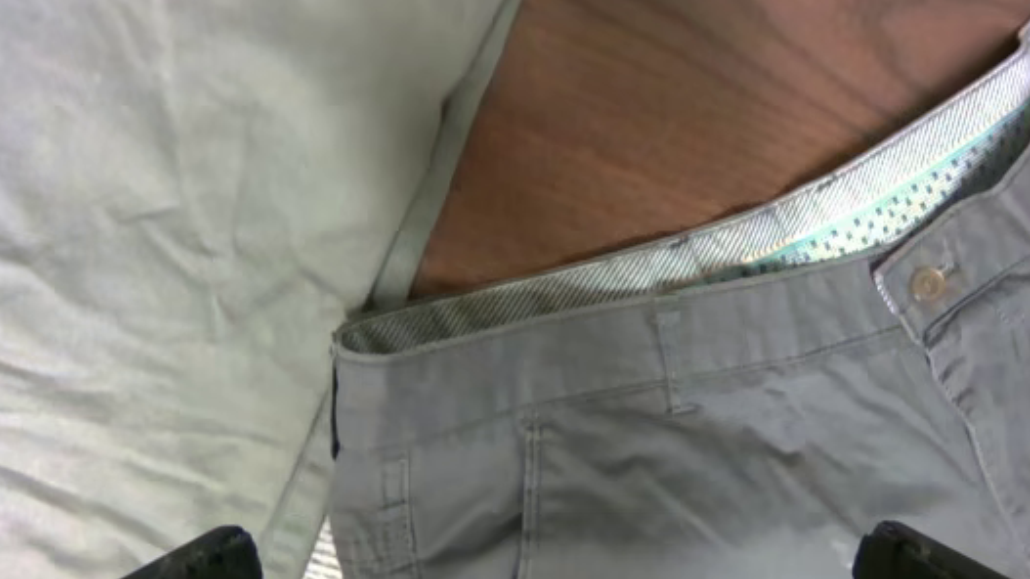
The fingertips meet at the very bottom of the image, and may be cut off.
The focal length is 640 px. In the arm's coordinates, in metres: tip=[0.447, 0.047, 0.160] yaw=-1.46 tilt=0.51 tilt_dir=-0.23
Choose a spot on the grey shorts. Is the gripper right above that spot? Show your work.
Grey shorts: at (640, 431)
Where the gripper would land: (482, 423)
Offset right in the image ≈ 0.067 m
Offset up in the image ≈ -0.004 m
Image right, in the arm's axes = (cos(yaw), sin(yaw)) = (cos(-1.46), sin(-1.46)) = (0.111, -0.994)
Image up, in the arm's axes = (-sin(yaw), cos(yaw)) = (0.994, 0.111)
Move = offset right × image right + offset up × image up = 0.067 × (0.111, -0.994) + (-0.004) × (0.994, 0.111) = (0.003, -0.067) m
Target = tip + move = (0.447, 0.047) + (0.003, -0.067) = (0.450, -0.020) m
Distance to move = √(0.003² + (-0.067)²) = 0.067 m
Lined up (within 0.02 m)? 0.067 ≥ 0.02, so no
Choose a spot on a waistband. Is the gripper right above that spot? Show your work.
Waistband: at (640, 341)
Where the gripper would land: (482, 423)
Offset right in the image ≈ 0.066 m
Offset up in the image ≈ 0.034 m
Image right, in the arm's axes = (cos(yaw), sin(yaw)) = (cos(-1.46), sin(-1.46)) = (0.111, -0.994)
Image up, in the arm's axes = (-sin(yaw), cos(yaw)) = (0.994, 0.111)
Move = offset right × image right + offset up × image up = 0.066 × (0.111, -0.994) + 0.034 × (0.994, 0.111) = (0.041, -0.062) m
Target = tip + move = (0.447, 0.047) + (0.041, -0.062) = (0.488, -0.015) m
Distance to move = √(0.041² + (-0.062)²) = 0.074 m
Lined up (within 0.02 m)? 0.074 ≥ 0.02, so no
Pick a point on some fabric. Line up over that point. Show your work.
Fabric: at (184, 126)
Where the gripper would land: (482, 423)
Offset right in the image ≈ -0.112 m
Offset up in the image ≈ 0.110 m
Image right, in the arm's axes = (cos(yaw), sin(yaw)) = (cos(-1.46), sin(-1.46)) = (0.111, -0.994)
Image up, in the arm's axes = (-sin(yaw), cos(yaw)) = (0.994, 0.111)
Move = offset right × image right + offset up × image up = -0.112 × (0.111, -0.994) + 0.110 × (0.994, 0.111) = (0.097, 0.124) m
Target = tip + move = (0.447, 0.047) + (0.097, 0.124) = (0.544, 0.171) m
Distance to move = √(0.097² + 0.124²) = 0.157 m
Lined up to begin with (within 0.02 m)? 0.157 ≥ 0.02, so no
